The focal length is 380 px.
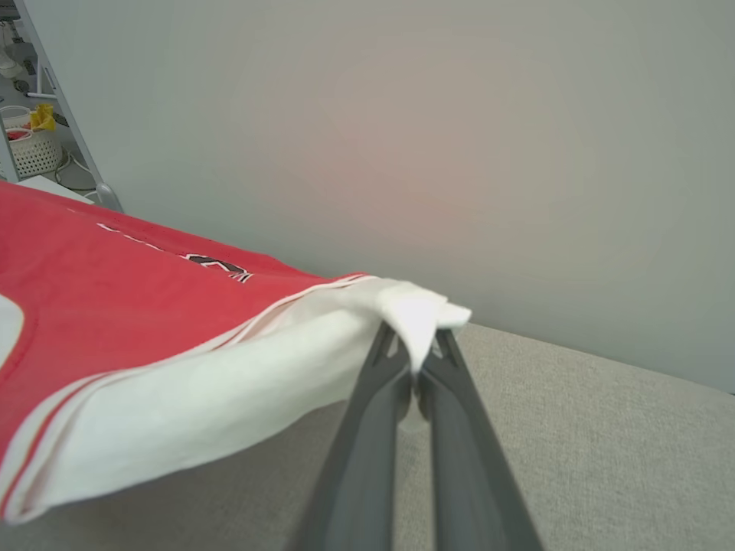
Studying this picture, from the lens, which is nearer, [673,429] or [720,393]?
[673,429]

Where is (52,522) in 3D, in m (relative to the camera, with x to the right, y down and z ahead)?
(-0.175, 0.137, 0.214)

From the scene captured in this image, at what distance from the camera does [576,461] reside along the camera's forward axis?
0.244 metres

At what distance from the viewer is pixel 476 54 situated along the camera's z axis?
358 millimetres

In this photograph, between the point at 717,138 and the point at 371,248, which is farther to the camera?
the point at 371,248

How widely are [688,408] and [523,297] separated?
0.782 feet

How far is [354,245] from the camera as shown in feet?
1.920

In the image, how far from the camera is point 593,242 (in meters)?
0.416

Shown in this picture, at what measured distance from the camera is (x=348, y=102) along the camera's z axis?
1.472ft

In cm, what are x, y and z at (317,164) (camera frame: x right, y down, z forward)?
(-6.8, -15.2, 52.4)

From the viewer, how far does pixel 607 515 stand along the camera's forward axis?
0.217 meters

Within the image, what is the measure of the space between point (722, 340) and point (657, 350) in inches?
2.83

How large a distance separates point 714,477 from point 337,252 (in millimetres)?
506

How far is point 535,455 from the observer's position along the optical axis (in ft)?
0.808

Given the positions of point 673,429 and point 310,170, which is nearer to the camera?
point 673,429

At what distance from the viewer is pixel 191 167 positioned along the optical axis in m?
0.642

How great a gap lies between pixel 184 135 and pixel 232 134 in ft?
0.326
